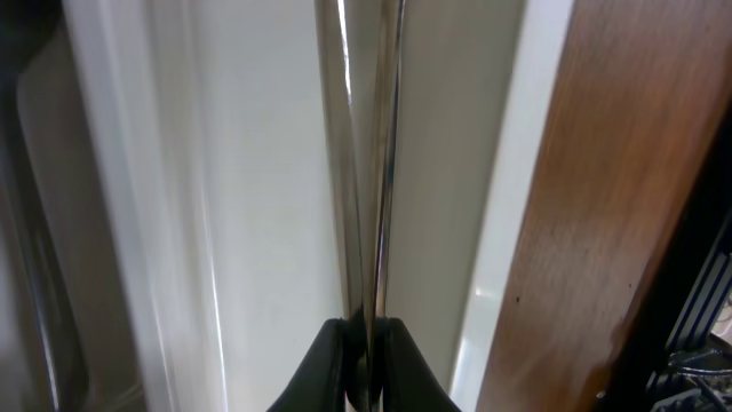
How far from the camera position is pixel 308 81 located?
0.416 ft

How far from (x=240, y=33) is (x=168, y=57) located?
23 millimetres

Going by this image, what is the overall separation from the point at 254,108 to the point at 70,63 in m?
0.050

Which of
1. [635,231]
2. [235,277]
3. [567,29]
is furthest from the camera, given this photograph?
[635,231]

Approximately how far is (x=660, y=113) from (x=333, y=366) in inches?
9.34

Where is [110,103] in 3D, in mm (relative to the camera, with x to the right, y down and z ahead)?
(-76, -31, 109)

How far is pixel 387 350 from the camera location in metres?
0.075

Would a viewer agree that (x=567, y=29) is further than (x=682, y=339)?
No

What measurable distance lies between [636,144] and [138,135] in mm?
246

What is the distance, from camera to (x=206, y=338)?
0.149 metres

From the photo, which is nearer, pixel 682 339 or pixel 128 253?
pixel 128 253

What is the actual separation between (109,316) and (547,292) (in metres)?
0.228

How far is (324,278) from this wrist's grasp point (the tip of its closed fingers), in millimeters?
66

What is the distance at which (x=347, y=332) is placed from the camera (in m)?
0.089

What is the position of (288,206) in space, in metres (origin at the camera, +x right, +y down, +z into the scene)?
(-0.030, 0.000, 0.141)

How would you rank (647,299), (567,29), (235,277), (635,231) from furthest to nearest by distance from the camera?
(647,299), (635,231), (567,29), (235,277)

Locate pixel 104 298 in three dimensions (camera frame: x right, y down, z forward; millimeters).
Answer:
(-92, 32, 128)

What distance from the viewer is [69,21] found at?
9.8 centimetres

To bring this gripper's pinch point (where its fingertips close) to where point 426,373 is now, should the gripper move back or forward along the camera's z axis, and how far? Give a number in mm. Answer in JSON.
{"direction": "back", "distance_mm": 30}

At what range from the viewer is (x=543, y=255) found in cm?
21.7

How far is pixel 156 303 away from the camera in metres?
0.136

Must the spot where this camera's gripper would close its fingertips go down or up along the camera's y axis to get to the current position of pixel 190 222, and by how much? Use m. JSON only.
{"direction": "up", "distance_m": 0.028}

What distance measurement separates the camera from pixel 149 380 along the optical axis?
146mm

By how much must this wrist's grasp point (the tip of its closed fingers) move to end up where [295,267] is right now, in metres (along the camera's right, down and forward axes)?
(-0.028, -0.009, 0.057)

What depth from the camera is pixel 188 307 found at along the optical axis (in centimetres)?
14.1

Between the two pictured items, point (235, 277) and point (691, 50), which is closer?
point (235, 277)

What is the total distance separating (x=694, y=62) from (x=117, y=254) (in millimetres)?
294
